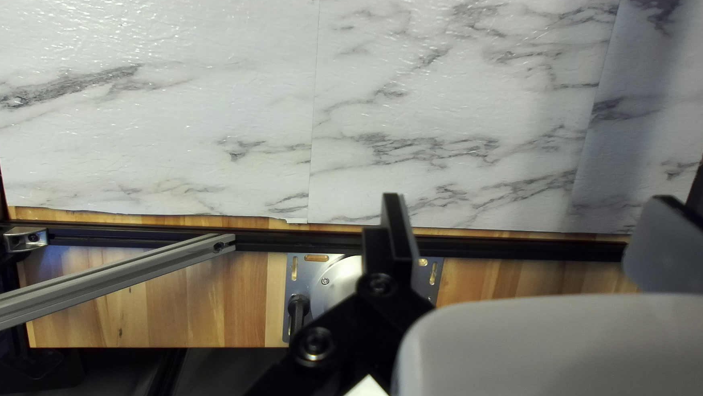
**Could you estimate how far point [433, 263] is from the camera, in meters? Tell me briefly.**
The distance between the lens and point [433, 263] is 0.513 meters.

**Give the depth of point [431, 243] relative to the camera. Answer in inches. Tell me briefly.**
Seen from the camera, point [431, 243] lies at a depth of 19.9 inches.

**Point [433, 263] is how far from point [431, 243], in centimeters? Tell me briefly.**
The real-world distance between point [431, 243] and point [433, 263] is approximately 2.6 centimeters.

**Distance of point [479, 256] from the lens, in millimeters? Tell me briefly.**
The camera sees point [479, 256] at a depth of 517 millimeters.

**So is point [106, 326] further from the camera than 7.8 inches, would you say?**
Yes.

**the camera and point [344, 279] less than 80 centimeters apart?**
Yes.

